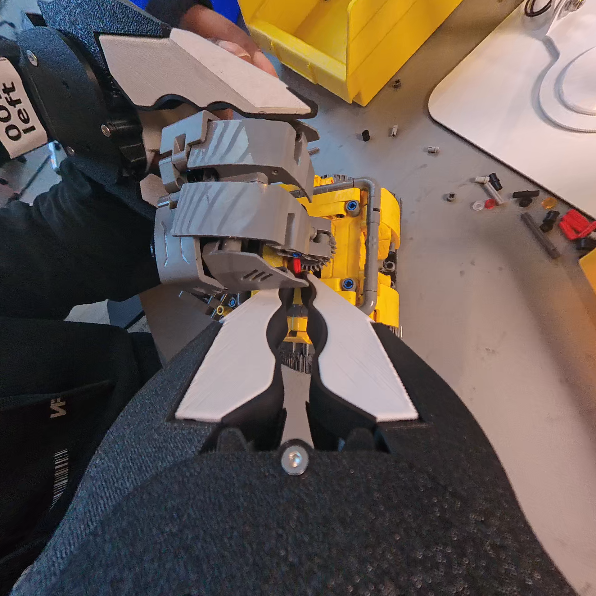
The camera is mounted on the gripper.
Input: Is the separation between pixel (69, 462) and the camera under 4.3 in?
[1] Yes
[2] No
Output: [2] No
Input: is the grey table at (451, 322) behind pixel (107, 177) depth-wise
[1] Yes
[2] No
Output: [1] Yes
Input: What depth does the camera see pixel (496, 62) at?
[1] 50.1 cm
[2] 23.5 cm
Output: [2] 23.5 cm
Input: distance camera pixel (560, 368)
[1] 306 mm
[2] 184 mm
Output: [2] 184 mm
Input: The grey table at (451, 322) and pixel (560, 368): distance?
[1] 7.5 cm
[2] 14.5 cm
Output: [1] 7.5 cm
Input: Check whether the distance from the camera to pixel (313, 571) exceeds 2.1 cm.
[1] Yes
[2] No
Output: [1] Yes
